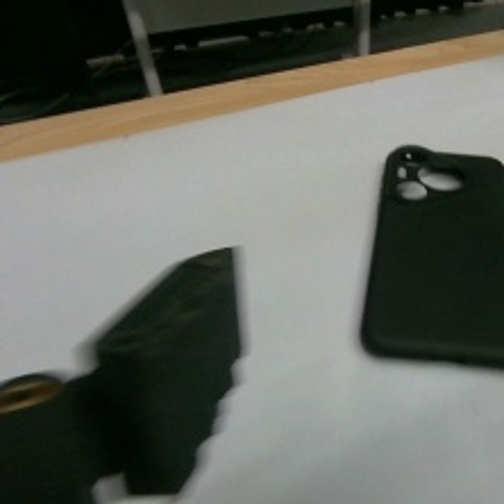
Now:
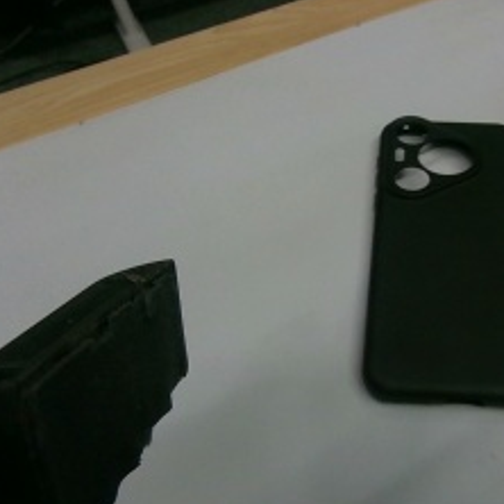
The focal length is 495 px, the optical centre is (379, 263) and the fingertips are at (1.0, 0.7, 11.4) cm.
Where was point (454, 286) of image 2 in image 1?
[444, 270]
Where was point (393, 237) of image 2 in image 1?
[393, 231]
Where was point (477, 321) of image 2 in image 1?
[464, 297]
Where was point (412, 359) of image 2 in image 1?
[405, 323]
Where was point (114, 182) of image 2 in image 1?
[151, 182]
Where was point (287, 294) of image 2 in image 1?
[296, 273]
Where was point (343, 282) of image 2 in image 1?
[347, 267]
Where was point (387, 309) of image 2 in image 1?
[385, 285]
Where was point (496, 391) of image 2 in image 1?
[478, 351]
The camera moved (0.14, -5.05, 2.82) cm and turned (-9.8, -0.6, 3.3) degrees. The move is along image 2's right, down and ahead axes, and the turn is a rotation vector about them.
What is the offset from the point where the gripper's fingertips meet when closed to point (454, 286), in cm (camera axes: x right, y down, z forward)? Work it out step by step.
In image 1: (444, 270)
Lens distortion: small
With the camera's turn undone = (444, 270) rotated by (9.8, 0.6, -3.3) degrees = (448, 181)
Disparity in y = 181 - 286 = -105 px
Pixels from centre = 181 - 263 = -82 px
Depth = (focal length × move down - pixels from centre × move ahead) / disparity = (495 × (-5.05) - (-82) × 2.82) / (-105) = (-2499.75 - (-231.24)) / (-105) = -2268.51 / (-105) = 21.6 cm
Right of the camera = (x - centre x) × depth / focal length = (454 - 379) × 21.6 / 495 = 3.3 cm
Down from the camera = (y - centre y) × depth / focal length = (286 - 263) × 21.6 / 495 = 1.0 cm
From the fingertips = (right, down, depth) - fingertips = (3.3, 1.0, 21.6) - (1.0, 0.7, 11.4) = (2.3, 0.3, 10.2) cm
Is that point where the fingertips would close? no
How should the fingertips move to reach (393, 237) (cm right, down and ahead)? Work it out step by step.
In image 1: (393, 231)
Lens distortion: small
With the camera's turn undone = (393, 231) rotated by (9.8, 0.6, -3.3) degrees = (394, 143)
Disparity in y = 143 - 237 = -94 px
Pixels from centre = 143 - 263 = -120 px
Depth = (focal length × move down - pixels from centre × move ahead) / disparity = (495 × (-5.05) - (-120) × 2.82) / (-94) = (-2499.75 - (-338.4)) / (-94) = -2161.35 / (-94) = 23.0 cm
Right of the camera = (x - centre x) × depth / focal length = (393 - 379) × 23.0 / 495 = 0.7 cm
Down from the camera = (y - centre y) × depth / focal length = (237 - 263) × 23.0 / 495 = -1.2 cm
From the fingertips = (right, down, depth) - fingertips = (0.7, -1.2, 23.0) - (1.0, 0.7, 11.4) = (-0.3, -1.9, 11.6) cm
Is that point where the fingertips would close? no
